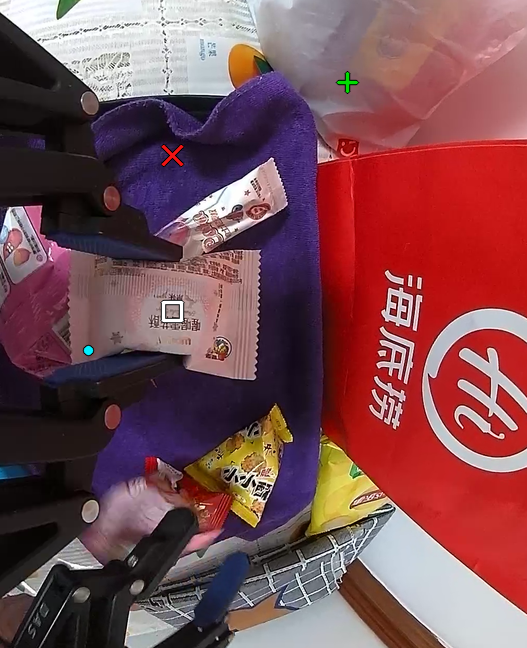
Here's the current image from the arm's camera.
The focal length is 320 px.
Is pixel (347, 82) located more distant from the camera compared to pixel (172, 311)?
Yep.

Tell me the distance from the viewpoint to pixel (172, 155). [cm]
About 15.7 centimetres.

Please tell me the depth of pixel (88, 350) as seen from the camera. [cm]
About 9.5 centimetres.

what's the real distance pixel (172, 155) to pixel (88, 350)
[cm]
About 12.1 centimetres.

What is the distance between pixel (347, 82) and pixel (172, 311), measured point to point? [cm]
About 15.8 centimetres.

